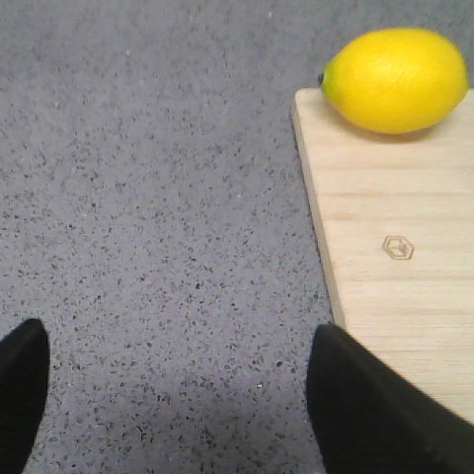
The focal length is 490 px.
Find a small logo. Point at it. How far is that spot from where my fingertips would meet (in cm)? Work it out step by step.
Where the fingertips would meet: pixel (180, 355), depth: about 11.6 cm
Small logo: pixel (399, 246), depth: about 28.2 cm
Forward = object depth - fingertip depth = 28.2 - 11.6 = 16.6 cm
Right of the fingertips: about 12.5 cm
Down from the fingertips: about -1.6 cm
Distance = sqrt(forward^2 + right^2 + down^2) = sqrt(16.6^2 + 12.5^2 + (-1.6)^2) = 20.8 cm
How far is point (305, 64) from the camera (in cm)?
40.2
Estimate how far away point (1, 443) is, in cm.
8.6
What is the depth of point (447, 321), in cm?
25.7
